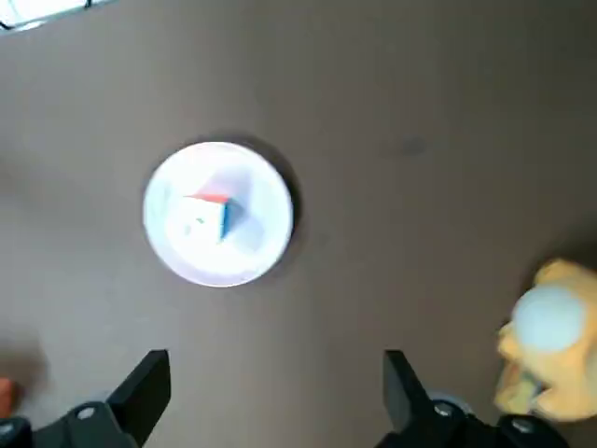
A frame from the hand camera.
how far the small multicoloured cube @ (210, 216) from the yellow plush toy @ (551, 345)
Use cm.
Approximately 40.5 centimeters.
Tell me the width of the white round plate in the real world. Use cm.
20.4 centimeters, roughly.
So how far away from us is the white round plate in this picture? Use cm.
47.2 centimeters or so.
